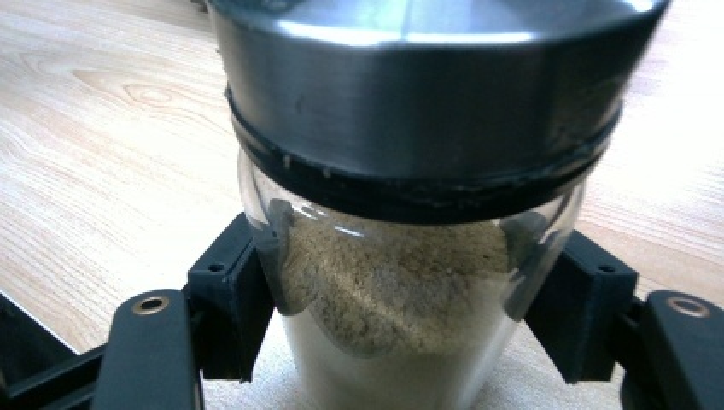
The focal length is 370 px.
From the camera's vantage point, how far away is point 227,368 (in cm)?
7.4

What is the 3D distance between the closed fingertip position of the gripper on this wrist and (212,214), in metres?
0.095

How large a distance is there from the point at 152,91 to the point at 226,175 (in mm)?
116

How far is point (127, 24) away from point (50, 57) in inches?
3.10

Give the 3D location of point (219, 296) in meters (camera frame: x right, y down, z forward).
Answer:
(-0.026, 0.017, 0.068)

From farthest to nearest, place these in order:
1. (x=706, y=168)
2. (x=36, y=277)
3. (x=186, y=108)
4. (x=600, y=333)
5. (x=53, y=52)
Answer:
(x=53, y=52), (x=186, y=108), (x=706, y=168), (x=36, y=277), (x=600, y=333)

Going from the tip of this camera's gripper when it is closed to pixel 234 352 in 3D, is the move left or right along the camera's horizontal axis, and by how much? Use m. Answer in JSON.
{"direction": "left", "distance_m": 0.034}

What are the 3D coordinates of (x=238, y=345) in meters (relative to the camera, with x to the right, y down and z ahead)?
(-0.024, 0.027, 0.072)

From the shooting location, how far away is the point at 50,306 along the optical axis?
0.449 ft

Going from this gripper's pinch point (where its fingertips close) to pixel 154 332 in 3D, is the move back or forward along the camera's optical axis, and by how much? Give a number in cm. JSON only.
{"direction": "back", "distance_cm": 5.6}

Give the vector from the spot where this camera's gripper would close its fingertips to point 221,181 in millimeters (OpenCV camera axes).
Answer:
(-78, -18, 71)

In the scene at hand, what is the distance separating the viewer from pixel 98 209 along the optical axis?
172 millimetres

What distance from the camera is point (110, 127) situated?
8.73 inches

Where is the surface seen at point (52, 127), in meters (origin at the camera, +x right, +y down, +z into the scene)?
(-0.187, -0.047, 0.223)

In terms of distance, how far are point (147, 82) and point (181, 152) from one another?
0.325 feet

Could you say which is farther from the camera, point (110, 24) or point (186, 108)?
point (110, 24)

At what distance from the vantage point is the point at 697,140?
0.681 feet

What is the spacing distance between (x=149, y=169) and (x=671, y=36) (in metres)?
0.422

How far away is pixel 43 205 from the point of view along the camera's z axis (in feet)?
0.573

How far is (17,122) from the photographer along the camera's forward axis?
228 mm

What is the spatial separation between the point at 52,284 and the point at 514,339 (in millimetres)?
174

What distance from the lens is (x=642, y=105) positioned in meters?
0.237

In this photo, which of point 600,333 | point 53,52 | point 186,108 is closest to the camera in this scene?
point 600,333

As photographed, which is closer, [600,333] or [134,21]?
[600,333]

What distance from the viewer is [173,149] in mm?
203

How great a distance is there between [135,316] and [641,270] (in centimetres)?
16.9
